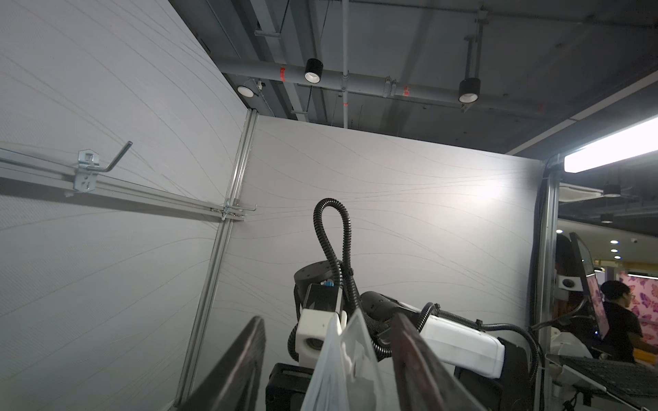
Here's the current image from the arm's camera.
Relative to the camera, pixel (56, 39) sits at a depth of 32 centimeters.
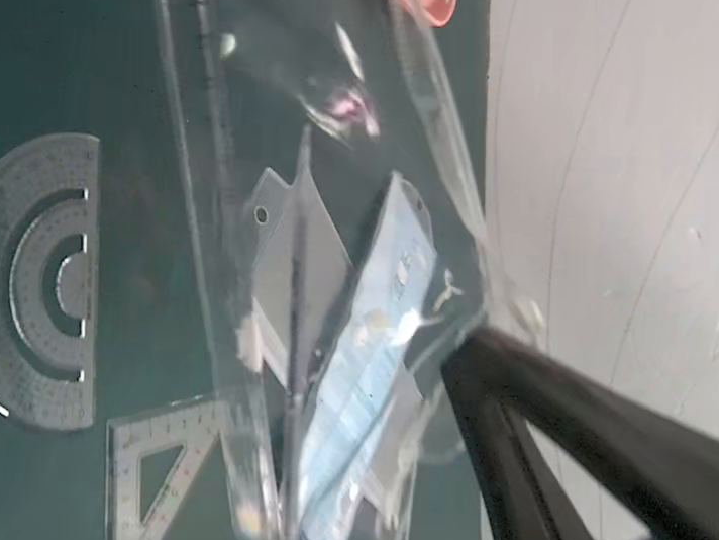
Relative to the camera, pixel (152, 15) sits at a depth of 25 centimeters.
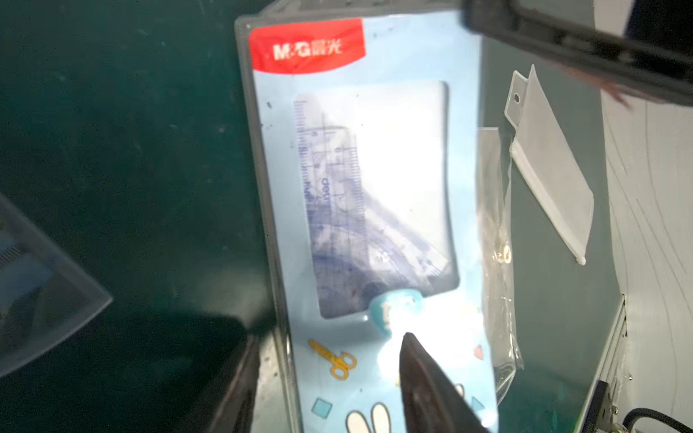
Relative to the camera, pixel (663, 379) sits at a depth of 58 centimeters.
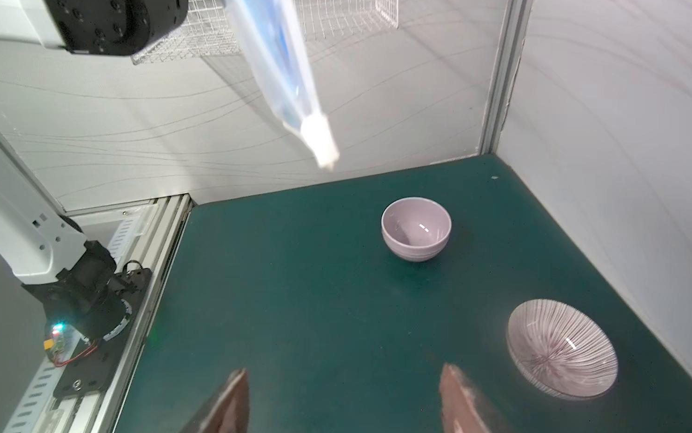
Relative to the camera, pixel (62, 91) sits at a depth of 56 centimeters.
